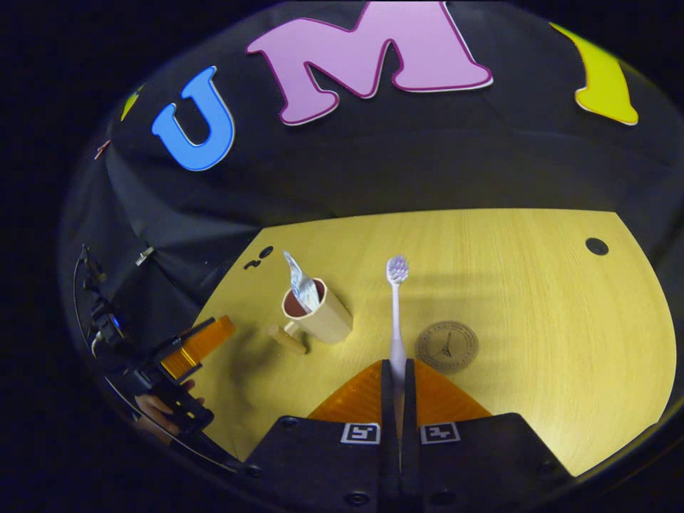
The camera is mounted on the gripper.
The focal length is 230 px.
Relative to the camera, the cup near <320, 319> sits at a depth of 11.8 inches.
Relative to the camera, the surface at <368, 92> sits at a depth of 11.0 inches.
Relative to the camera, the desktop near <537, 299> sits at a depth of 9.7 inches.
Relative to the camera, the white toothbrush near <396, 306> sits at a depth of 6.2 inches.
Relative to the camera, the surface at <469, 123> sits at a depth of 10.9 inches.
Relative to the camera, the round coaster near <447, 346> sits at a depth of 10.6 inches.
